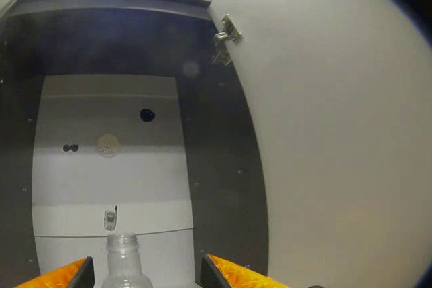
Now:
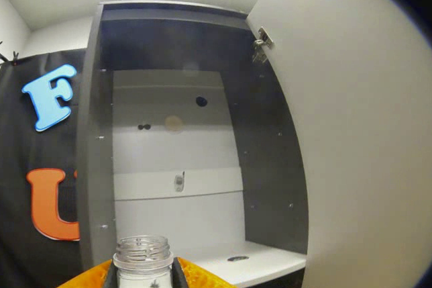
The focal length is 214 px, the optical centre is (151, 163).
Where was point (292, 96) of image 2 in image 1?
[265, 115]
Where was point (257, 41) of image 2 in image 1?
[219, 35]
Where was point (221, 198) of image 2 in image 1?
[164, 238]
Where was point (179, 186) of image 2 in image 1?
[110, 224]
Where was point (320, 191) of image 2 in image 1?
[290, 267]
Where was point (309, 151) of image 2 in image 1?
[284, 207]
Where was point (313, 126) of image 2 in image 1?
[296, 169]
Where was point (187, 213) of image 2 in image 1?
hidden
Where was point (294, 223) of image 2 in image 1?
out of view
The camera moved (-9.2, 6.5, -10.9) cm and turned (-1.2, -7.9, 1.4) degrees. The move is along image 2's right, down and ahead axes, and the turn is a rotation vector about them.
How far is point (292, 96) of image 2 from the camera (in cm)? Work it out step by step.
In image 1: (265, 115)
Lens distortion: too large to triangulate
Depth ≈ 29.8 cm
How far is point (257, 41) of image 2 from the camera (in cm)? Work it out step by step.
In image 1: (219, 35)
Lens distortion: too large to triangulate
Depth ≈ 34.6 cm
